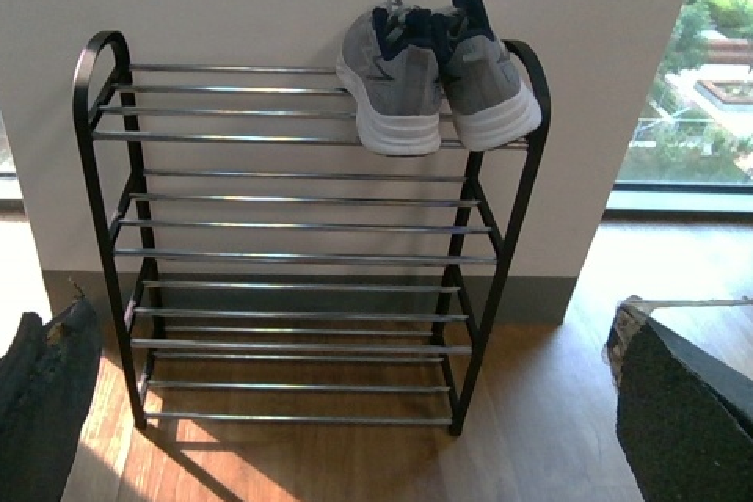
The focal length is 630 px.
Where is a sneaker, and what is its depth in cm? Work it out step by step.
Position in the image: (385, 66)
Edges: (378, 7), (398, 154)
Apparent size = sqrt((398 - 378)**2 + (154 - 7)**2) = 148 px
Actual size ~ 13.7 cm
Distance from the camera = focal length * actual size / apparent size = 630 * 13.7 / 148 = 58.3 cm
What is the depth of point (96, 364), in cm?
10.3
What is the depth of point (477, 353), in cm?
83.2
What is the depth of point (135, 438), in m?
0.905
